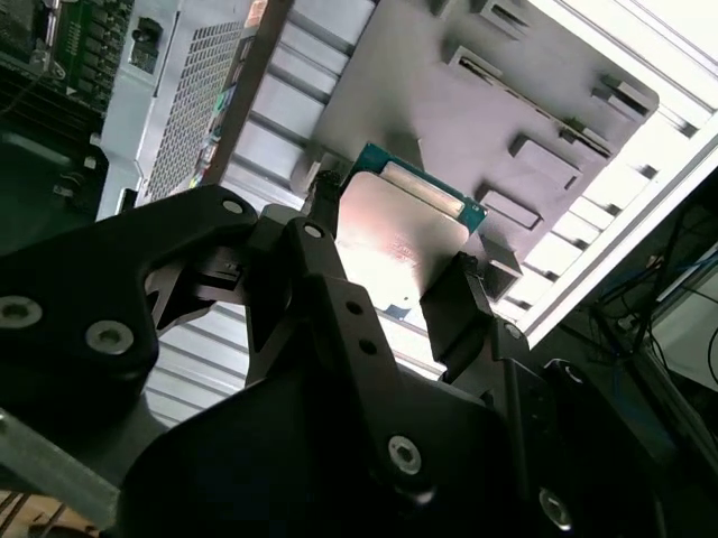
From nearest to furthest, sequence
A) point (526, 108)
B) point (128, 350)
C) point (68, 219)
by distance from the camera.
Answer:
point (128, 350)
point (68, 219)
point (526, 108)

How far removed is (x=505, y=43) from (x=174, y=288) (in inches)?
12.07

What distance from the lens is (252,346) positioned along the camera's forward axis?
10.5cm

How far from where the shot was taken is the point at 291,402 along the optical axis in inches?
2.77

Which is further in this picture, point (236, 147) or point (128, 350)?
point (236, 147)

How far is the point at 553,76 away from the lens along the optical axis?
32.4 centimetres

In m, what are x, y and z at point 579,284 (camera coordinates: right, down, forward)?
(0.214, 0.017, 0.426)

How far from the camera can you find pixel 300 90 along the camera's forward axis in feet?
1.126

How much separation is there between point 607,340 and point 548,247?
0.974 metres

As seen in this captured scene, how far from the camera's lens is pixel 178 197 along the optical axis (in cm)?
9.9

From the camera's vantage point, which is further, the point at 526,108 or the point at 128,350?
the point at 526,108

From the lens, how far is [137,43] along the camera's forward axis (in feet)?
0.572

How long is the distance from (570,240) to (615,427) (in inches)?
13.55

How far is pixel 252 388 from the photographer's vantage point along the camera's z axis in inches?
2.79

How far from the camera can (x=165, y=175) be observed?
0.257 m

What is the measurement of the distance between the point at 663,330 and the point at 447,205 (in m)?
1.486

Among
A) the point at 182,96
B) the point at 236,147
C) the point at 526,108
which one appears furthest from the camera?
the point at 236,147

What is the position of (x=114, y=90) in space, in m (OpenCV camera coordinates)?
(-0.100, -0.073, 0.182)

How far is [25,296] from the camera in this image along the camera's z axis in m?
0.061

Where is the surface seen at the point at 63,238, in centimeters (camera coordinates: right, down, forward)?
(-4.9, -0.5, 7.4)

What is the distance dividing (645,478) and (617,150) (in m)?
0.333

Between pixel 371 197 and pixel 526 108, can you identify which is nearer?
pixel 371 197

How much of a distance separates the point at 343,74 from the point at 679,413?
1119 millimetres
